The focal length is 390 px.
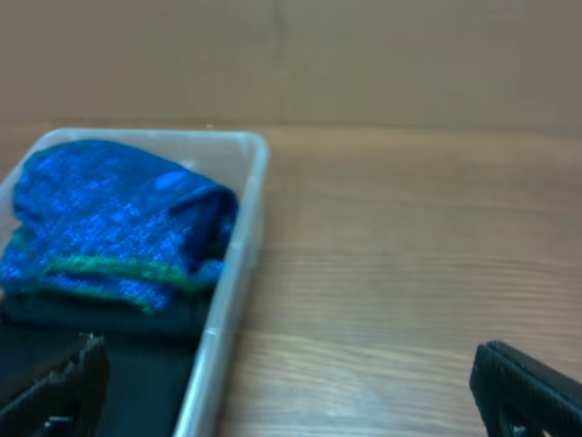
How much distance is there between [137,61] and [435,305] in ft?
1.869

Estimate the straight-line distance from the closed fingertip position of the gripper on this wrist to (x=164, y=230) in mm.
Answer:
264

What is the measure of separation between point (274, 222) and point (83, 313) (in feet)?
0.846

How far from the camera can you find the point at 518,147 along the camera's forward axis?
0.590 meters

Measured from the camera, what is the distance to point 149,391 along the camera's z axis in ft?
0.899

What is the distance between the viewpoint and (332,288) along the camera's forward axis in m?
0.459

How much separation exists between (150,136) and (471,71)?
0.454m

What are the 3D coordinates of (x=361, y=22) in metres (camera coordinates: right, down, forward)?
(0.098, -0.271, 0.541)

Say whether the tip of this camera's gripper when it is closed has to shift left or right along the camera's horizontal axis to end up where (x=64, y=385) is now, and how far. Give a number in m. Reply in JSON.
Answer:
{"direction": "left", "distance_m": 0.044}

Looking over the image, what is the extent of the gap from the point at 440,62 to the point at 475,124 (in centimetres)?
12.6

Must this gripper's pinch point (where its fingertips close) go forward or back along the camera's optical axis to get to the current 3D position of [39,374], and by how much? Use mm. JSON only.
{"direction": "back", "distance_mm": 24}

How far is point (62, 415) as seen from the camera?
7.9cm

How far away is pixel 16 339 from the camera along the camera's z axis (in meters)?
0.316

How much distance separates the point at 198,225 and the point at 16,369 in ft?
0.574

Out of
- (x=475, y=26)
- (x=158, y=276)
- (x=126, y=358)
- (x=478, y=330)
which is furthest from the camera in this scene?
(x=475, y=26)

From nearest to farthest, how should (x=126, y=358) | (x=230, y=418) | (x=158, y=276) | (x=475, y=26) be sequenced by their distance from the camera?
1. (x=126, y=358)
2. (x=158, y=276)
3. (x=230, y=418)
4. (x=475, y=26)

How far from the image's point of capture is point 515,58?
1.792 ft

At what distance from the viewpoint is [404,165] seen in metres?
0.583

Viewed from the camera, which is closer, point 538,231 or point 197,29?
point 538,231

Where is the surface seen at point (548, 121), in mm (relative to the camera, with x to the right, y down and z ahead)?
(401, -150, 607)

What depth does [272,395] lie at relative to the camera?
0.386 m

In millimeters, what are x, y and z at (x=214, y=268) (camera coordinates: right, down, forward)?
(-68, 45, 349)

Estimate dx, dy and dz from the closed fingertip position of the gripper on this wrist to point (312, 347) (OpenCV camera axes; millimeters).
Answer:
(23, 101, 320)

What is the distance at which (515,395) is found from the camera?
3.09 inches

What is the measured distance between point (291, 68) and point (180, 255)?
39.2 cm

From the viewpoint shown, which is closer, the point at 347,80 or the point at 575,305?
the point at 575,305
